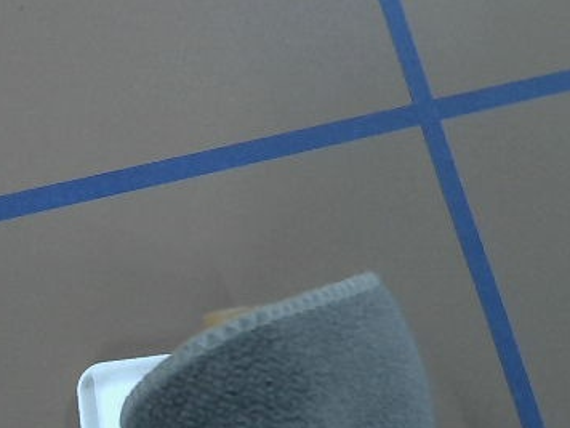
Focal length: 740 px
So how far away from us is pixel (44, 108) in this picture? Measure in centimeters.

Maybe 30.6cm.

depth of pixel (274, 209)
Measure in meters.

Approximately 0.321m.

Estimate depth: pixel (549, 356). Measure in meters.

About 0.337m from the camera.

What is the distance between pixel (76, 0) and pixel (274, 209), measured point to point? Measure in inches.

Roughly 4.8in in a straight line.

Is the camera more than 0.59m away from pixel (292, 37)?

No.

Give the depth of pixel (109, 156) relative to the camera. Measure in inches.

That's 12.1in.

